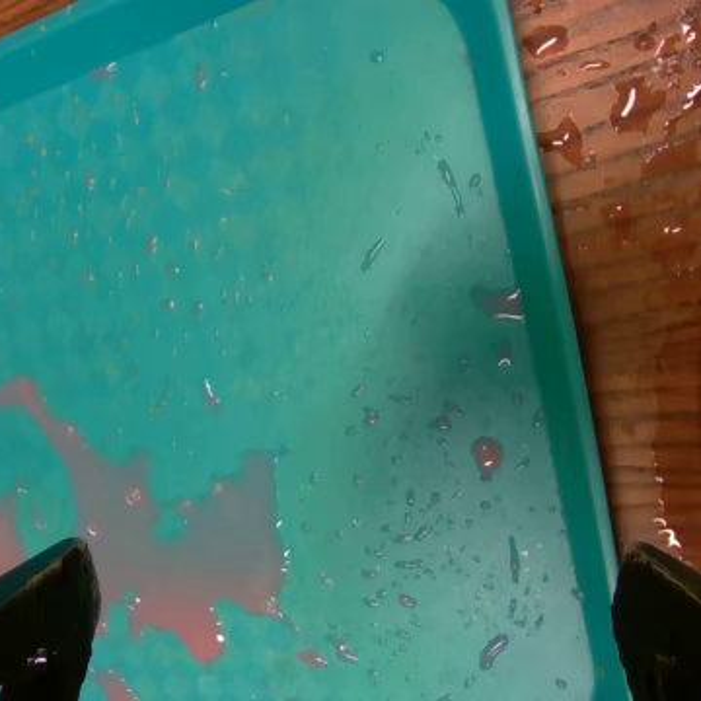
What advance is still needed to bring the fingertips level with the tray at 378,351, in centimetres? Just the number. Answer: 11.9
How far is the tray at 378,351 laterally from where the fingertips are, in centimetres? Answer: 0.8 to the right
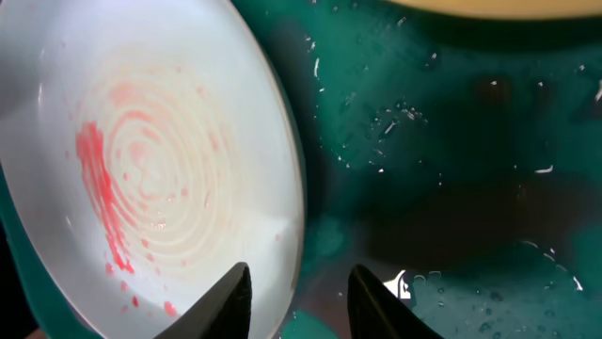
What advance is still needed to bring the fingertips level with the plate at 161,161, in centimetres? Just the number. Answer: 5.6
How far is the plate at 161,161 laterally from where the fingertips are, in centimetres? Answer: 6.3 to the left
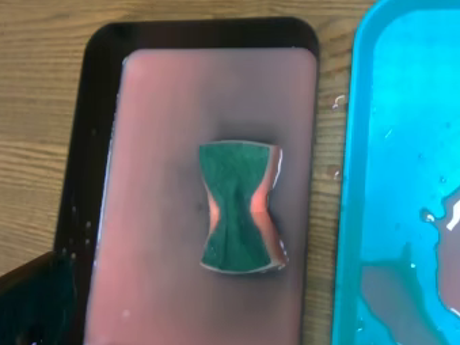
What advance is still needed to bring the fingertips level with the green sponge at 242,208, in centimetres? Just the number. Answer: 17.3
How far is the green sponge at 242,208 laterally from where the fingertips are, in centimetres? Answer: 3.1 to the left
